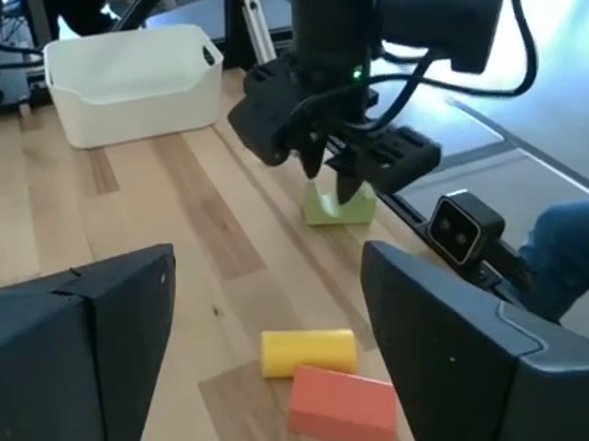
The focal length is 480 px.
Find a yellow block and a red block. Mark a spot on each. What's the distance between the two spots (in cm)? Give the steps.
Yellow block: at (309, 347), depth ~ 31.1 cm
Red block: at (342, 397), depth ~ 27.9 cm
Gap across the image ~ 2.3 cm
Depth gap = 31.1 - 27.9 = 3.2 cm
Straight-line distance = sqrt(gap across the image**2 + depth gap**2) = sqrt(2.3**2 + 3.2**2) = 3.9 cm
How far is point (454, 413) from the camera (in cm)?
7.1
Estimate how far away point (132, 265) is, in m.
0.089
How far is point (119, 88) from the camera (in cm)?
63.6
